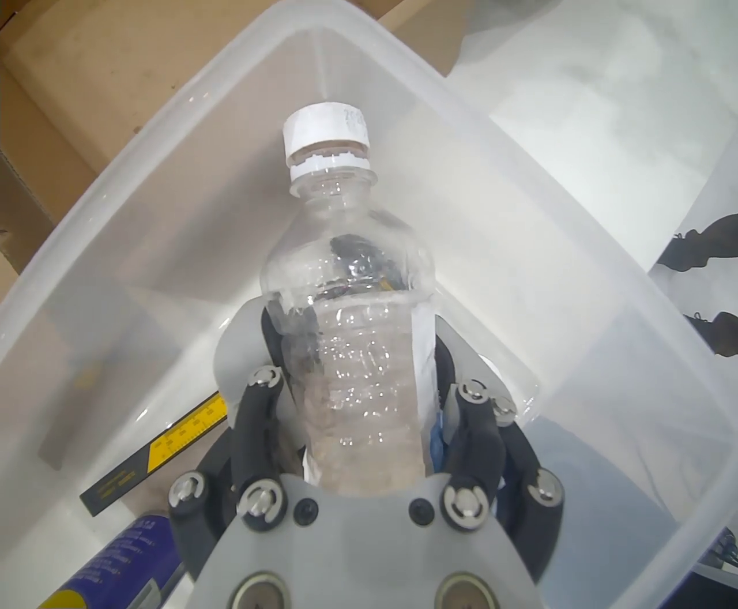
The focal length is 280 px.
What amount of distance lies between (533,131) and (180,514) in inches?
9.93

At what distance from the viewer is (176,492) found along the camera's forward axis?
0.232ft

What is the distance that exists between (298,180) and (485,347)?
0.135m

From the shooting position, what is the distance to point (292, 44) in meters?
0.071

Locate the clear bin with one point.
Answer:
[132, 150]

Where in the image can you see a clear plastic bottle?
(339, 271)

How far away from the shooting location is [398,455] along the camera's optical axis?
0.317ft

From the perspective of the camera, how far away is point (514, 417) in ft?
0.284

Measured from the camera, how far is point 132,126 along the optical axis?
166 millimetres

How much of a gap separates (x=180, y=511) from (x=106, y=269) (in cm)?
7.2

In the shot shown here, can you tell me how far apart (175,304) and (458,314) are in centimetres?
14.9

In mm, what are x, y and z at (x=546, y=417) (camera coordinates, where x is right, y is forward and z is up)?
(107, 157, -58)

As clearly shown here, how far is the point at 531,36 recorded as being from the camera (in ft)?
0.563

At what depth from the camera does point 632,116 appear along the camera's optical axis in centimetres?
17.0

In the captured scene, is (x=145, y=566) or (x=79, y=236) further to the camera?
(x=145, y=566)

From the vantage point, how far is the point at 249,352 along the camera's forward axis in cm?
10.3

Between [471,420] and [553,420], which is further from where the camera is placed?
[553,420]

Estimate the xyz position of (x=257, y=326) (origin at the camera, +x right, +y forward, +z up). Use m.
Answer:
(-0.042, 0.109, -0.004)

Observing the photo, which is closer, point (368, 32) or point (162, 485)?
point (368, 32)
